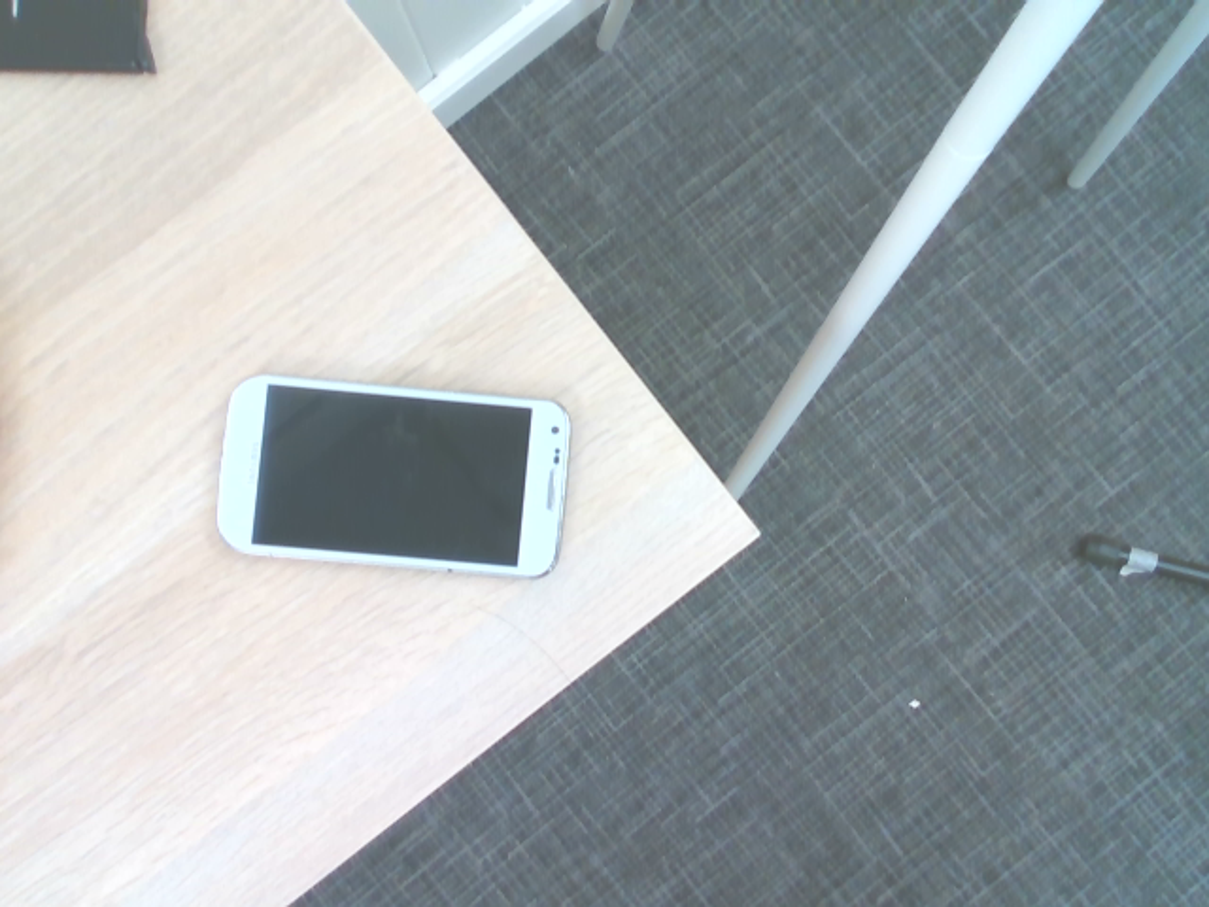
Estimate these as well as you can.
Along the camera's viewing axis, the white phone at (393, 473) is 44 cm out.
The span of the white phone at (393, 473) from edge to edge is 7 cm.
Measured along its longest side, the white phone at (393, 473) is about 13 cm.
